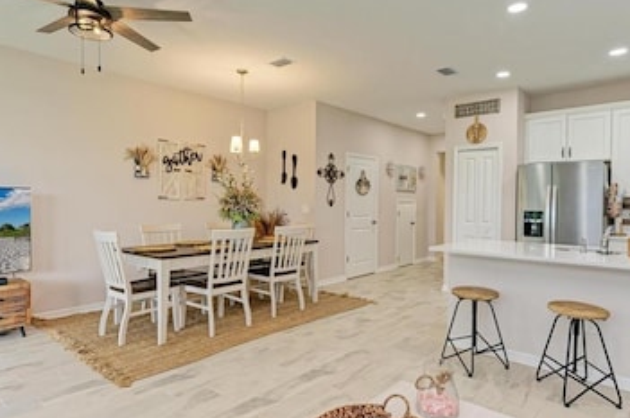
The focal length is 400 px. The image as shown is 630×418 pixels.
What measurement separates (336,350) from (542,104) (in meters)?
4.24

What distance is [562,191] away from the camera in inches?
169

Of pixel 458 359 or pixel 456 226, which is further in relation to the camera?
pixel 456 226

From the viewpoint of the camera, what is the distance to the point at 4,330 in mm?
3918

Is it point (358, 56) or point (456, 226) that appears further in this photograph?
point (456, 226)

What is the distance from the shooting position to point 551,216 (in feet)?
14.3

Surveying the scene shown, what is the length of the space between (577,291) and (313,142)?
3.82 metres

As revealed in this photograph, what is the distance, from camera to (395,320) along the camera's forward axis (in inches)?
166

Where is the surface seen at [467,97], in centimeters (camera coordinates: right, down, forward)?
(211, -152, 527)

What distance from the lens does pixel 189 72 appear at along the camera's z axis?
15.3 ft

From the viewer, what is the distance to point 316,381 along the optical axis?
2843 millimetres

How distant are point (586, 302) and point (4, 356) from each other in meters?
4.48

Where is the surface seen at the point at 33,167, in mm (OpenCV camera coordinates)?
(-2835, -430, 4322)

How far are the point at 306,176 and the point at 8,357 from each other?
3.74 metres

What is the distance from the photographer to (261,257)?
4.57 m

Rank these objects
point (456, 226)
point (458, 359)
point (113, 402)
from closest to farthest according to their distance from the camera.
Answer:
point (113, 402) < point (458, 359) < point (456, 226)

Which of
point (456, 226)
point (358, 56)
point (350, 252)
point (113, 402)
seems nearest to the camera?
point (113, 402)

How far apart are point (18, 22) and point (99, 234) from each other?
1887 millimetres

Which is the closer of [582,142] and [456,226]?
[582,142]

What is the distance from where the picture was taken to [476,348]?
10.7ft

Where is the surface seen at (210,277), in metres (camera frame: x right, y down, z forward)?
(-0.95, 0.64, 3.88)

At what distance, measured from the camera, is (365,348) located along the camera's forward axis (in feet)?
11.2

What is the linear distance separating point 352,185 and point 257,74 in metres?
2.50
